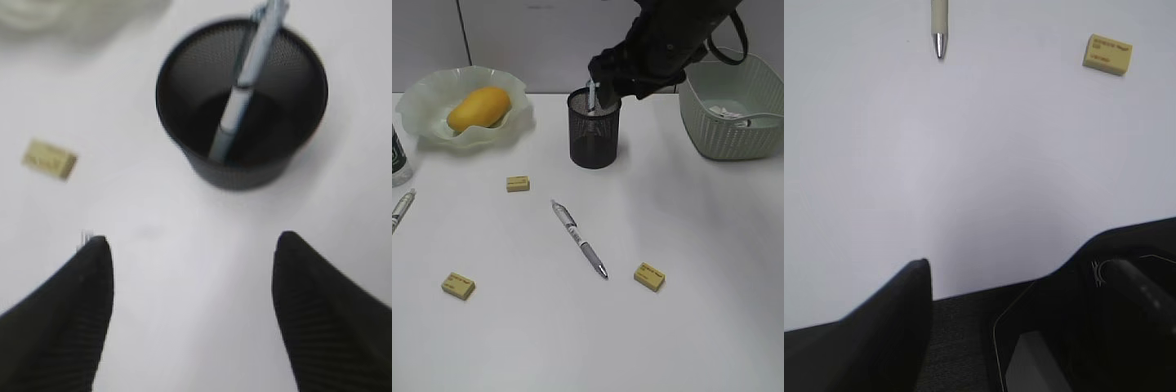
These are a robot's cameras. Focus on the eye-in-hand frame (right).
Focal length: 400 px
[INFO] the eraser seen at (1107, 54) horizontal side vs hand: Right.
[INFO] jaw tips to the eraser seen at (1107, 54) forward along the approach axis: 21.1 cm.
